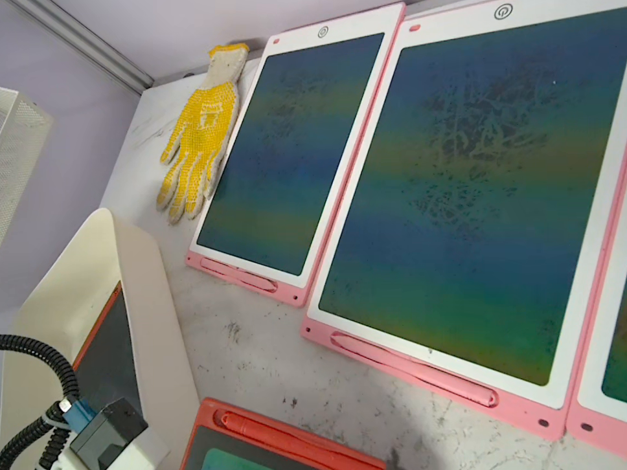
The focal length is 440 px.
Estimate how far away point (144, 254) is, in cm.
50.6
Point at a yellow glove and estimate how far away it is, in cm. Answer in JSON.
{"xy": [201, 129], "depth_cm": 58.0}
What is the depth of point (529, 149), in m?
0.29
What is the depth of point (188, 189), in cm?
55.3
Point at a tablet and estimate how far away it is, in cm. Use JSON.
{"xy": [258, 243], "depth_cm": 43.7}
